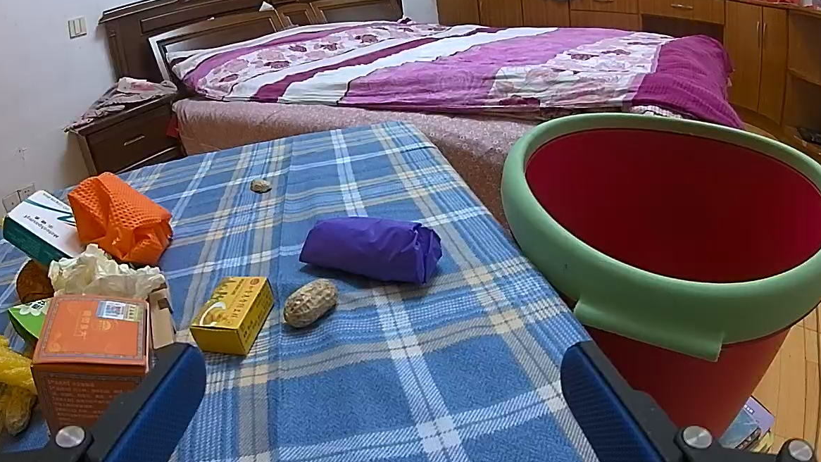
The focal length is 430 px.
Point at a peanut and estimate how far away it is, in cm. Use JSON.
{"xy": [311, 302], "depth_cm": 19.8}
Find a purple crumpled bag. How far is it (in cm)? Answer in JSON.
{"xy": [373, 249], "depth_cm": 21.8}
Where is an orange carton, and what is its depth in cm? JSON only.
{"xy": [93, 360], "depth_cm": 11.4}
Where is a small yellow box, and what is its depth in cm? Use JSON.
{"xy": [232, 315], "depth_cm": 18.7}
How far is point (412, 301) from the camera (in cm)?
20.8
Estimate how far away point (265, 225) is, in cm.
30.4
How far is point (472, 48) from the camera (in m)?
1.522
